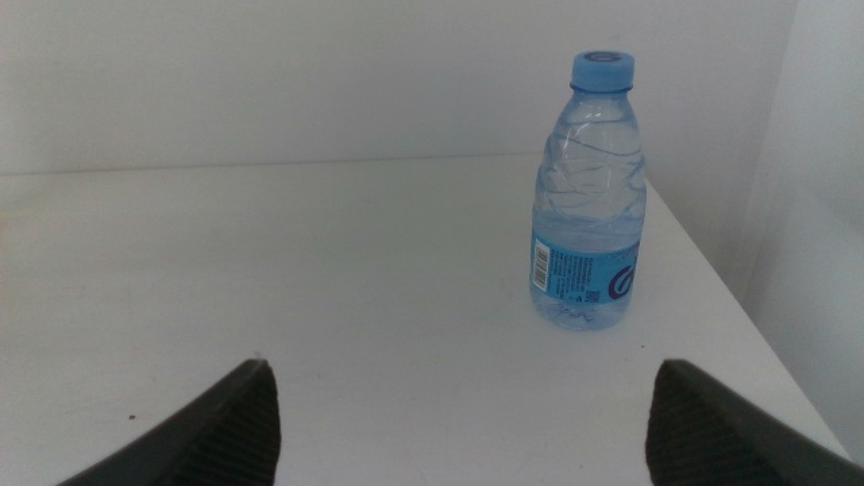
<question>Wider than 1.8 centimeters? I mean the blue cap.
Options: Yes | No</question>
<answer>Yes</answer>
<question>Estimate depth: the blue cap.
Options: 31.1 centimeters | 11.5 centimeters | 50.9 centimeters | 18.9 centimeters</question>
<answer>31.1 centimeters</answer>
